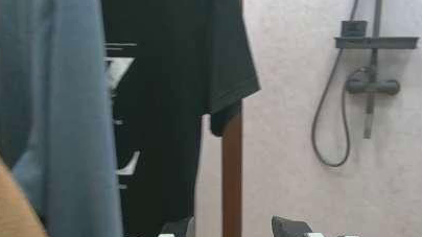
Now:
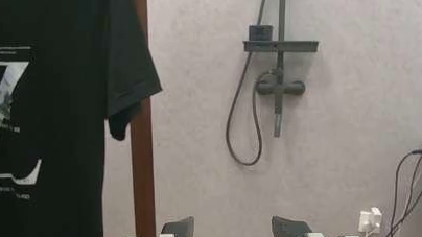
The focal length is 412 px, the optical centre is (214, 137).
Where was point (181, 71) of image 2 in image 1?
[267, 68]
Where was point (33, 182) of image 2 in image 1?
[131, 173]
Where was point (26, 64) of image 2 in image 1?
[131, 60]
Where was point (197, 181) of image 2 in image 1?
[280, 180]
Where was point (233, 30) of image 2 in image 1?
[323, 26]
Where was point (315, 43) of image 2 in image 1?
[415, 39]
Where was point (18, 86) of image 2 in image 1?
[122, 80]
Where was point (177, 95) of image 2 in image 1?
[262, 92]
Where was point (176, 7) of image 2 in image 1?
[265, 3]
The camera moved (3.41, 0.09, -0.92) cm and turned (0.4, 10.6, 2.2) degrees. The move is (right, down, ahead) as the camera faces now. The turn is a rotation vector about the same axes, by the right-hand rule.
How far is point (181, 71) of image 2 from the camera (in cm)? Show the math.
In image 1: (267, 68)
Lens distortion: small
Corrected for the turn = (267, 68) rotated by (-0.4, -10.6, -2.2) degrees = (188, 71)
Parallax in x = 188 - 181 = 7 px, too small to triangulate
Estimated depth ≈ 173.9 cm
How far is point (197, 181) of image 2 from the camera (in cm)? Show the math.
In image 1: (280, 180)
Lens distortion: small
Corrected for the turn = (280, 180) rotated by (-0.4, -10.6, -2.2) degrees = (205, 181)
Parallax in x = 205 - 197 = 8 px, too small to triangulate
Estimated depth ≈ 181.9 cm
